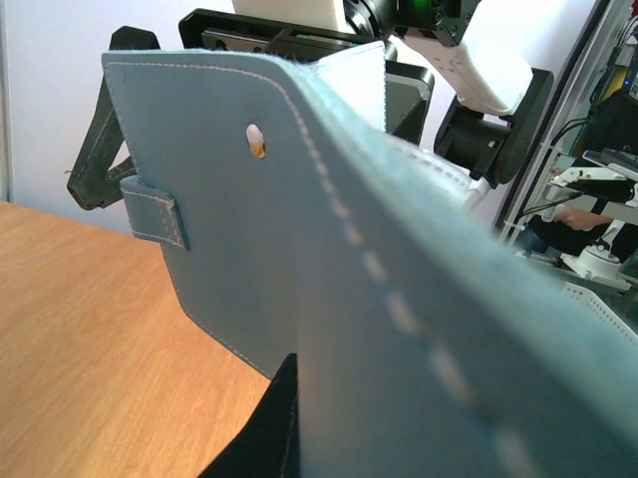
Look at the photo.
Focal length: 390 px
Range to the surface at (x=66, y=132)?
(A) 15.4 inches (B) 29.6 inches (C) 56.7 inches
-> (B)
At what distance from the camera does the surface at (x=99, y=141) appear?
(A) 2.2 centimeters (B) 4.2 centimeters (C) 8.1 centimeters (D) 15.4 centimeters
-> (D)
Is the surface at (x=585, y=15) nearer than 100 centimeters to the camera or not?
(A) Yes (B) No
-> (A)
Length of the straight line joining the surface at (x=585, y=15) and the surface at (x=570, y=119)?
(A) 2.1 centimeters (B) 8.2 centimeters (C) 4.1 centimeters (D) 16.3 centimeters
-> (D)
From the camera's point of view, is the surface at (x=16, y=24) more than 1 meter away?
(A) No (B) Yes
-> (A)
